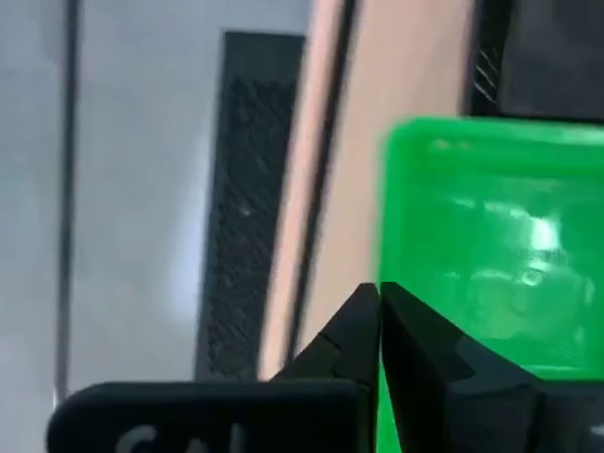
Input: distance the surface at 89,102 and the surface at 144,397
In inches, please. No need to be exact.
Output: 67 in
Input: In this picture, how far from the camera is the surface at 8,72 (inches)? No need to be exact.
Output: 65 in
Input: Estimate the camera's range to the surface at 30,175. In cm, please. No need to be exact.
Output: 169 cm
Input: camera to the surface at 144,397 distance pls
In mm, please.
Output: 37 mm
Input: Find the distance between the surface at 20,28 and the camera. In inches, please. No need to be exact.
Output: 63 in
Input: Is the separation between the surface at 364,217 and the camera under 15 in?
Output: yep
